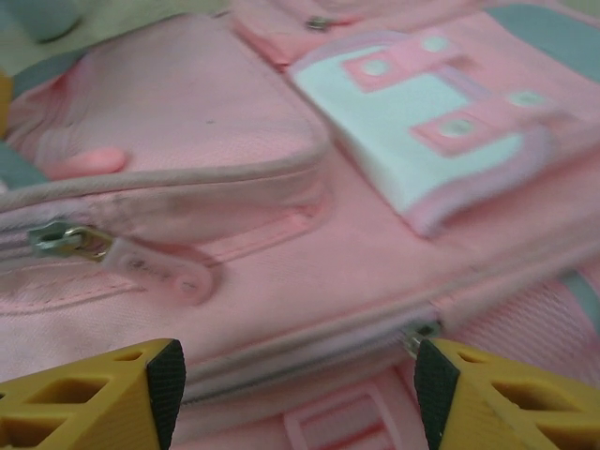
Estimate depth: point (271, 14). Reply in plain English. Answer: As far as I can tell, point (271, 14) is 24 centimetres from the camera.
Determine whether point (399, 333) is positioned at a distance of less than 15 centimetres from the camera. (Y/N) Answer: Y
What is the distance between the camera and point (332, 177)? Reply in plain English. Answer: The distance between the lens and point (332, 177) is 16 centimetres.
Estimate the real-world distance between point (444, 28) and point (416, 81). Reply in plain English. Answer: A straight line from point (444, 28) to point (416, 81) would be 6 centimetres long.
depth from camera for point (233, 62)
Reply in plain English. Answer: The photo places point (233, 62) at a depth of 20 centimetres.
